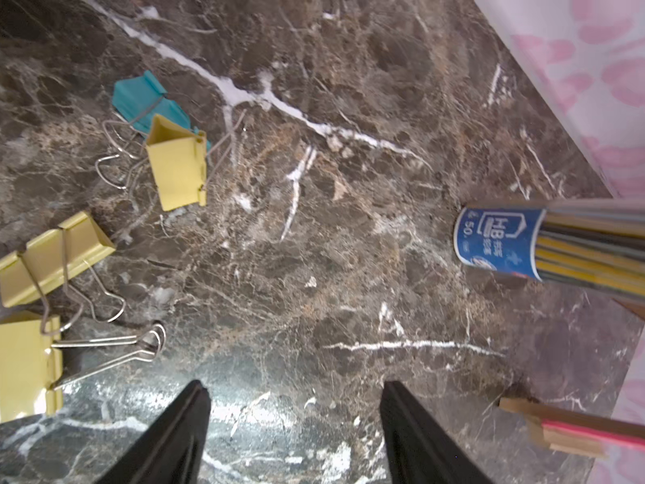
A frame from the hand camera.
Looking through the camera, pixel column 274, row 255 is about 20 cm away.
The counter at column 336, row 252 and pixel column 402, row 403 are 15 cm apart.
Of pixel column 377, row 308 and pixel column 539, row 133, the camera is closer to pixel column 377, row 308.
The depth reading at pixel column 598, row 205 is 22 cm.
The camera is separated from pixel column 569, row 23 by 31 cm.
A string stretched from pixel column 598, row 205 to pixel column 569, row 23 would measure 21 cm.
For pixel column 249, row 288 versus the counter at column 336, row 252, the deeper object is the counter at column 336, row 252.
